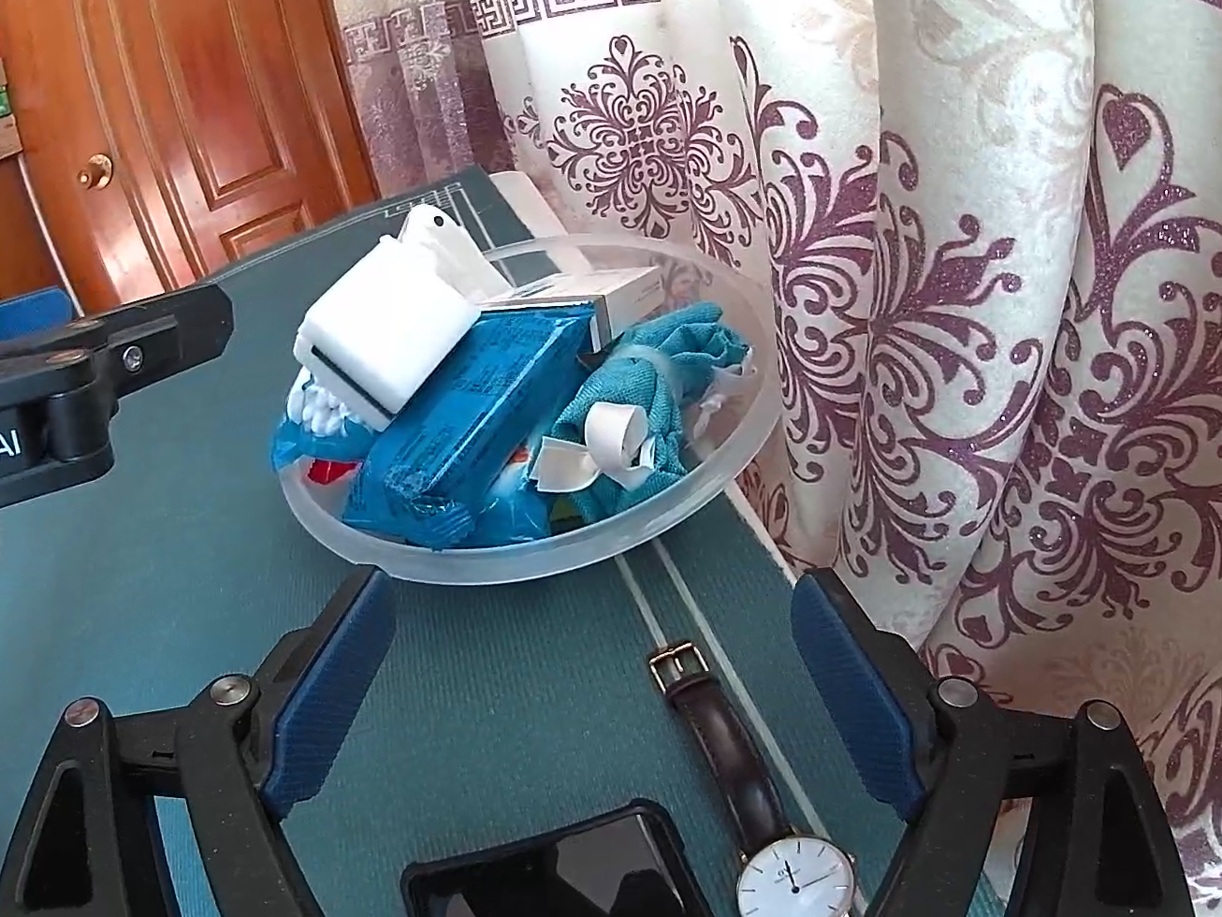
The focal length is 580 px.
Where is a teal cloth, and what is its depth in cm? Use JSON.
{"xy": [691, 339], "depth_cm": 22.0}
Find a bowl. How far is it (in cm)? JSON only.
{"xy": [420, 562], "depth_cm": 16.6}
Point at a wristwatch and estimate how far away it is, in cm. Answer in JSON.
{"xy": [794, 887], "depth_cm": 10.1}
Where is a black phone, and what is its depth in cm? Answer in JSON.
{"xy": [587, 909], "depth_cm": 10.4}
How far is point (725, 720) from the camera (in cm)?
13.7
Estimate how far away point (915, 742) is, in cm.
6.0
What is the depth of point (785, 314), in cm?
15.7
